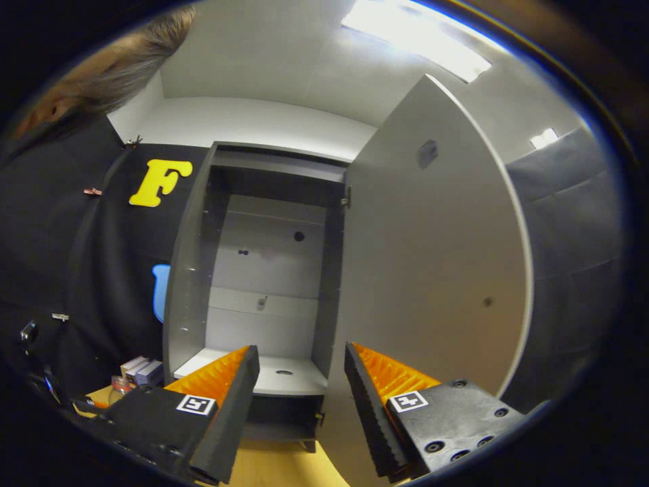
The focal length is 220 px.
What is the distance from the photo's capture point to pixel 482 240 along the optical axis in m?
0.158

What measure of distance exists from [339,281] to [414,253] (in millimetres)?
260

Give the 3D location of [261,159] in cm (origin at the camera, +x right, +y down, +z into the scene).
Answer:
(-14.7, -23.2, 46.9)

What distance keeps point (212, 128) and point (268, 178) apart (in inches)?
43.69

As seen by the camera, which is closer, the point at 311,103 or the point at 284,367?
the point at 284,367

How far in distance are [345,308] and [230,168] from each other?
0.443 meters

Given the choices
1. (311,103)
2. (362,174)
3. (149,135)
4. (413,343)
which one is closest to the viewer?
(413,343)

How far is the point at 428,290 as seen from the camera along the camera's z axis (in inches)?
8.53

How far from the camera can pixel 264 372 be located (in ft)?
1.446

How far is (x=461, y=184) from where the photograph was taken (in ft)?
0.614

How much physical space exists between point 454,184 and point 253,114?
5.269ft

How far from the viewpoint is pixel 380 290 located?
1.018 feet

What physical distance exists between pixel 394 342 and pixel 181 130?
5.603 ft

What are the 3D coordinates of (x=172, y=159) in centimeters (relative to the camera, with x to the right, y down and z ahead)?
(-74.6, -48.9, 81.1)

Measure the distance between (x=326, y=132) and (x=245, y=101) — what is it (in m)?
0.740

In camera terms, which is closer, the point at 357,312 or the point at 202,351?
the point at 357,312

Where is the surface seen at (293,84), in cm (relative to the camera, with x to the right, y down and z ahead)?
(-18.0, -132.1, 116.3)

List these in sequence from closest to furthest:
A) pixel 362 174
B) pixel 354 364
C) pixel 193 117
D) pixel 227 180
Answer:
pixel 354 364 < pixel 362 174 < pixel 227 180 < pixel 193 117

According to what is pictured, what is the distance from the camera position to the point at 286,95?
129.3 centimetres

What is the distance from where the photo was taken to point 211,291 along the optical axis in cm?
59.2

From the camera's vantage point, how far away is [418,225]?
0.254 m

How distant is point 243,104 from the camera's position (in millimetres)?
1276

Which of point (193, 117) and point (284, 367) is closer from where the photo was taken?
point (284, 367)
